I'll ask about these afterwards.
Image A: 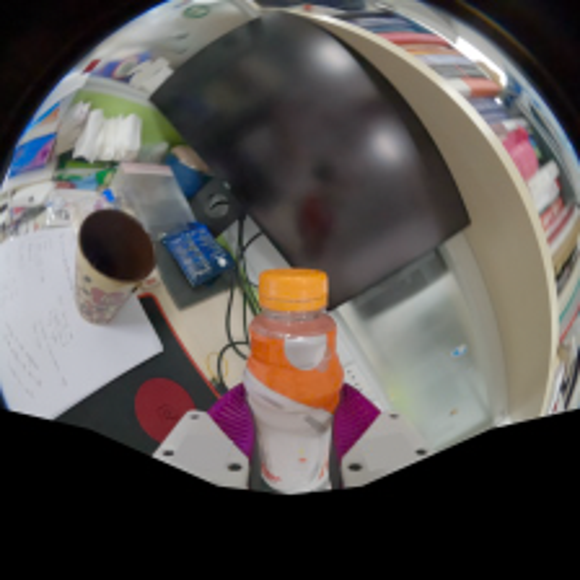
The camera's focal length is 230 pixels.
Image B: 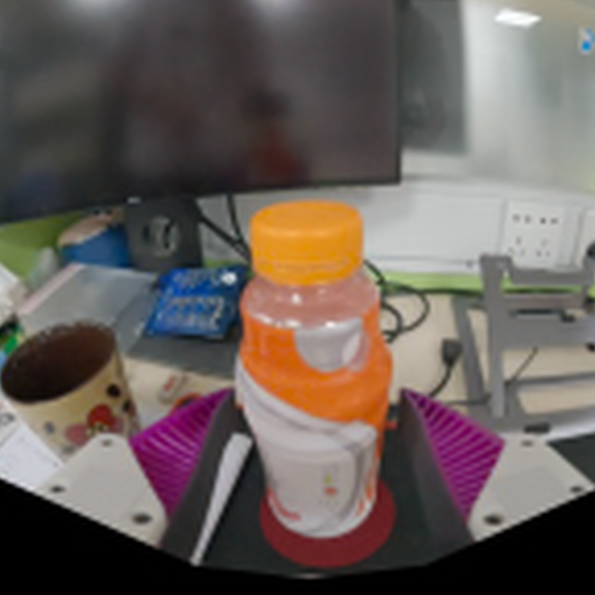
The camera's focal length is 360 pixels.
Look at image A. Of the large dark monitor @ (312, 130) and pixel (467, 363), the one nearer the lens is the large dark monitor @ (312, 130).
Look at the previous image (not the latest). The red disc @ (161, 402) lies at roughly 8 inches from the camera.
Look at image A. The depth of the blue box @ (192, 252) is 14 inches.
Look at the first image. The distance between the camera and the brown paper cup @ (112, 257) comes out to 8 inches.
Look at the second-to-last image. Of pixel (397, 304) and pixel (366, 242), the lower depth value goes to pixel (366, 242).
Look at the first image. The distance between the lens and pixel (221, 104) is 10 inches.
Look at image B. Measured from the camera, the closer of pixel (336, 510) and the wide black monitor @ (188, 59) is pixel (336, 510).
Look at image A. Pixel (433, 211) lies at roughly 12 inches from the camera.
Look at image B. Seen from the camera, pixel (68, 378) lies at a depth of 9 inches.
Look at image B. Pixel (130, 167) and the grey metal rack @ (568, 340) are 18 inches apart.
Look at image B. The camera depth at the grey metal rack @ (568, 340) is 10 inches.
